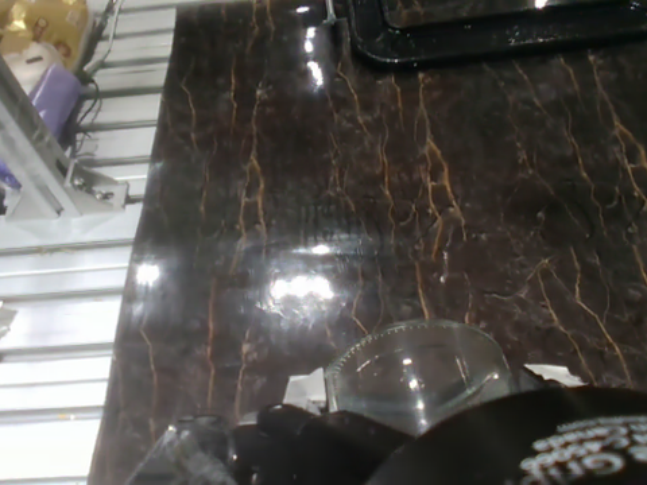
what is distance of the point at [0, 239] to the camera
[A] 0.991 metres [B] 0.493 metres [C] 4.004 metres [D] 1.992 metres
B

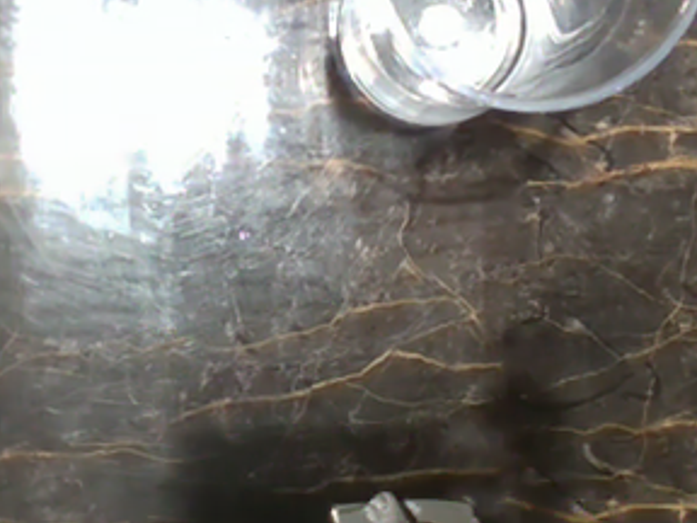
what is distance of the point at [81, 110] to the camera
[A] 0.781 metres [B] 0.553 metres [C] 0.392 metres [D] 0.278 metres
C

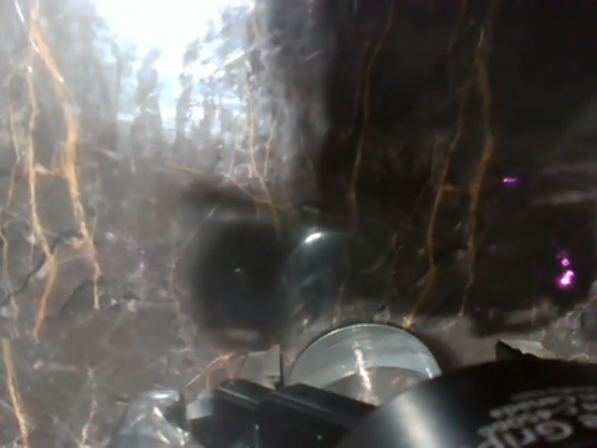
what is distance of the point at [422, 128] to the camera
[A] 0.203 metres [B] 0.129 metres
A

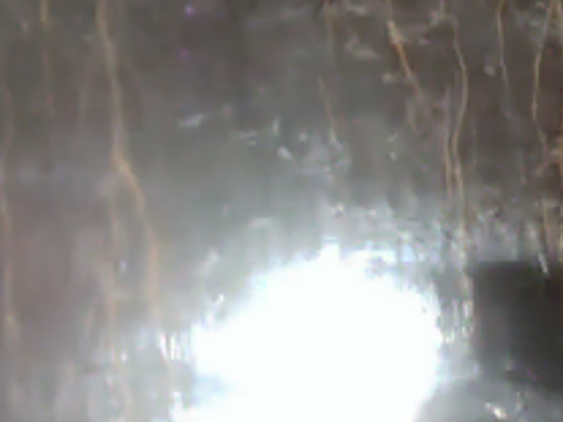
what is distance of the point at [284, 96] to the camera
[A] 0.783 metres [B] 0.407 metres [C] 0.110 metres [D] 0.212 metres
B

